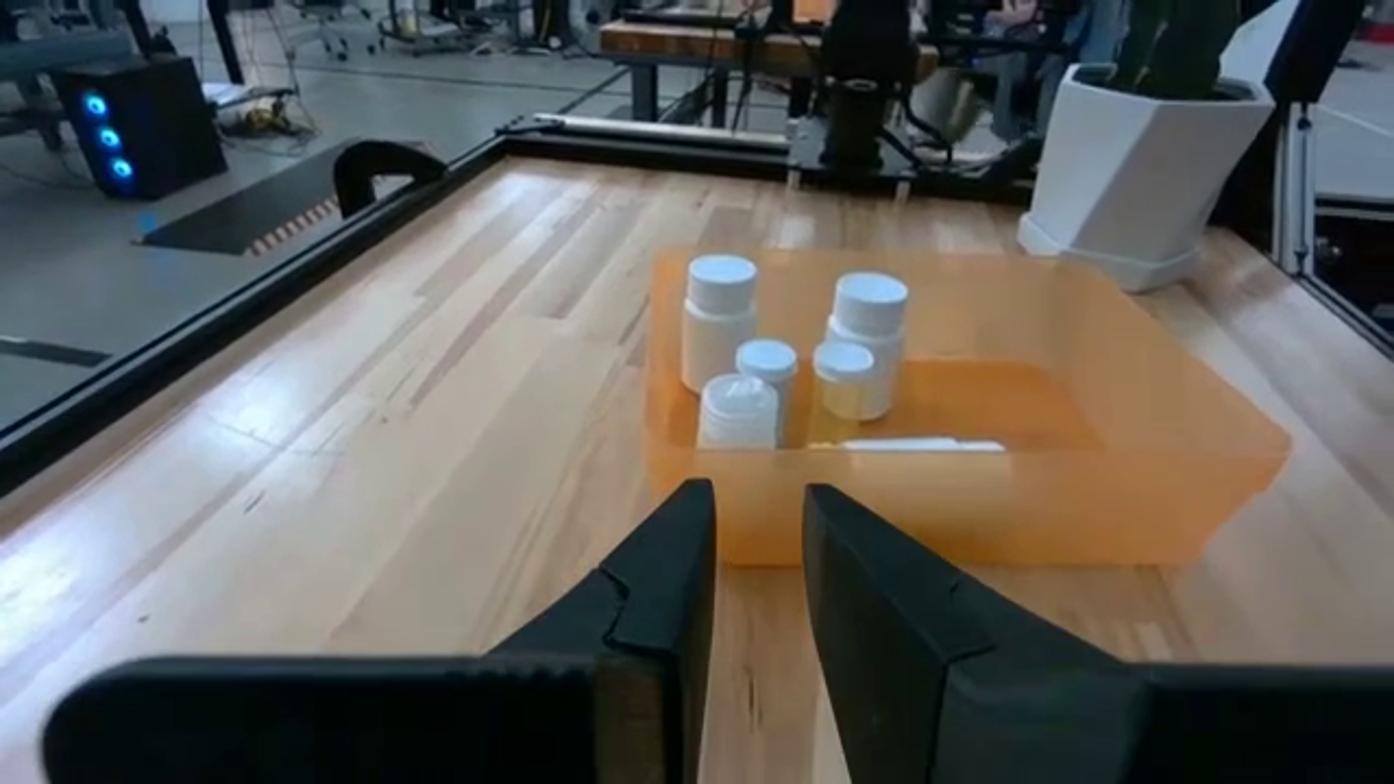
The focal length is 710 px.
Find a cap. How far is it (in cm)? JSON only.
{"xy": [867, 303], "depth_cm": 34.6}
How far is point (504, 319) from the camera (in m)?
0.47
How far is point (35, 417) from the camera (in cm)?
33.4
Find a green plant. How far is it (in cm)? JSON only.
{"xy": [1179, 35], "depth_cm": 46.2}
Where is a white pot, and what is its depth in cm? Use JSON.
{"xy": [1140, 155], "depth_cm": 48.1}
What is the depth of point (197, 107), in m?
3.17
